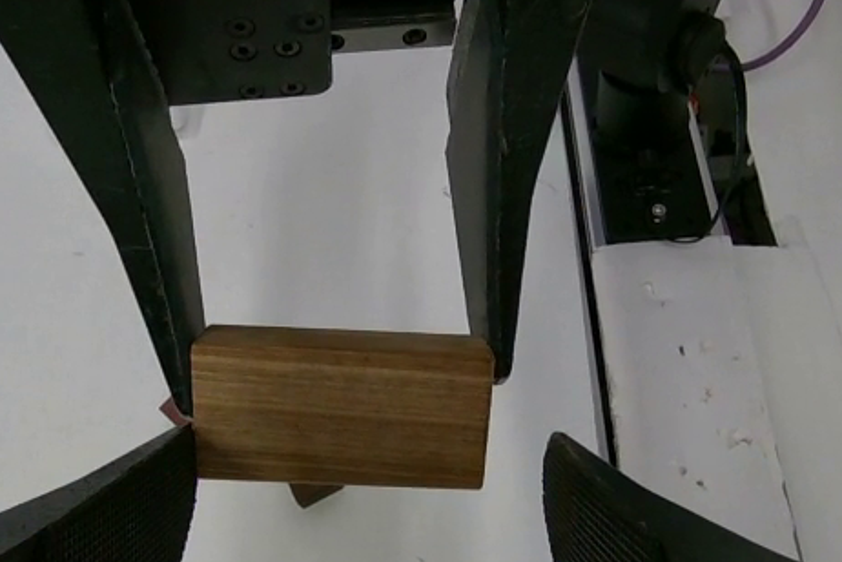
the thin plank at <297, 405> real-world length: 2.3 inches
gripper opening for the thin plank at <297, 405>: 1.3 inches
